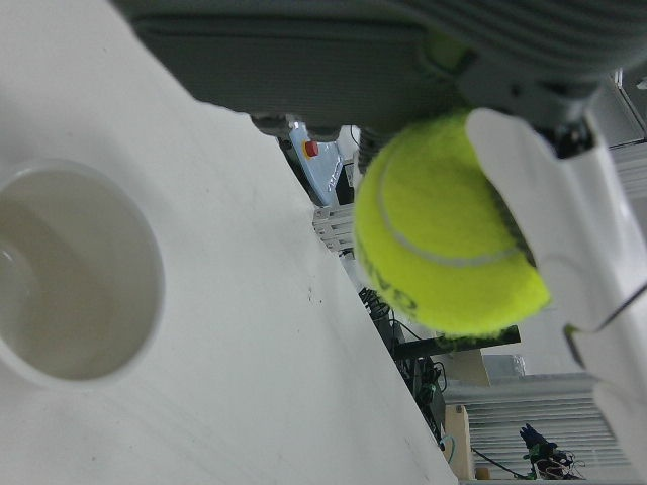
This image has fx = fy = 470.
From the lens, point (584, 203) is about 7.9 centimetres away.
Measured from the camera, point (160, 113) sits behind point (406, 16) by 31.4 centimetres.
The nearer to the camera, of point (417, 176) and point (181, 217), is point (417, 176).
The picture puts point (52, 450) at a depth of 25.6 centimetres.
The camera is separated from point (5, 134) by 26.2 centimetres.
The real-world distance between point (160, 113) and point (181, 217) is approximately 8.9 centimetres.
